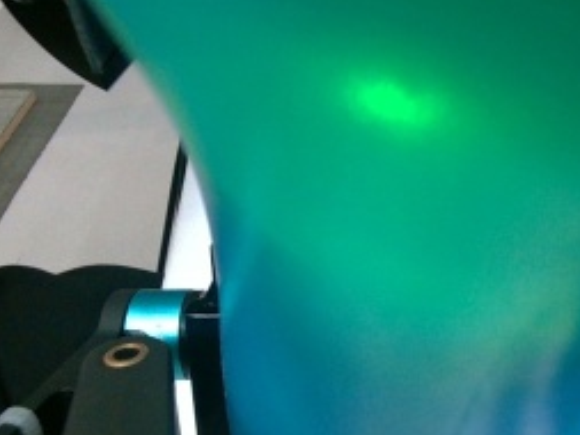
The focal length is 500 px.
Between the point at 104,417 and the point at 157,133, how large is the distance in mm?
1586

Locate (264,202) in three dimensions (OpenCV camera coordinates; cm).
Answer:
(-0.3, -0.2, 5.5)

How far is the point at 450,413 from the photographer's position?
0.201 feet

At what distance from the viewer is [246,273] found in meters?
0.062

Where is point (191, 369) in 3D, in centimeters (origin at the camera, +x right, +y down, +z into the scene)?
(-1.7, 2.6, 8.6)

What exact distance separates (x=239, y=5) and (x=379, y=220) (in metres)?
0.025

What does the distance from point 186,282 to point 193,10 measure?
19.2 centimetres

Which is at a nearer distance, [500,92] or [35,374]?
[500,92]

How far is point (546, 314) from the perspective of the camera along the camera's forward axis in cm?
5.2

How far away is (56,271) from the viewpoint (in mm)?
1200

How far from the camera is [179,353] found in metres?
0.086

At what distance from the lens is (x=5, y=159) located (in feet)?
4.977

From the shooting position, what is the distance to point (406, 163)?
48 mm

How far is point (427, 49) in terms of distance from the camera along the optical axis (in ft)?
0.149

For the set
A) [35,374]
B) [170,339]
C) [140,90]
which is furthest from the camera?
[140,90]

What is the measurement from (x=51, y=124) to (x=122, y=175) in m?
0.388

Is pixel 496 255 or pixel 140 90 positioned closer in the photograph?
pixel 496 255

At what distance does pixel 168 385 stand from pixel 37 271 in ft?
1.124

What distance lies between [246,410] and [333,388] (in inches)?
0.74

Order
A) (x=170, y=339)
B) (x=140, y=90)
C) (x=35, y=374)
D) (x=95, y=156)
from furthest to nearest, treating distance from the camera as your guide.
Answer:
(x=140, y=90), (x=95, y=156), (x=35, y=374), (x=170, y=339)

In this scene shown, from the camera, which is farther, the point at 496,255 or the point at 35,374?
the point at 35,374

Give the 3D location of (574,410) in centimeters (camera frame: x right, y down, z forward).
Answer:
(3.8, 2.6, 6.3)

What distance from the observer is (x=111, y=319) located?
0.288 ft
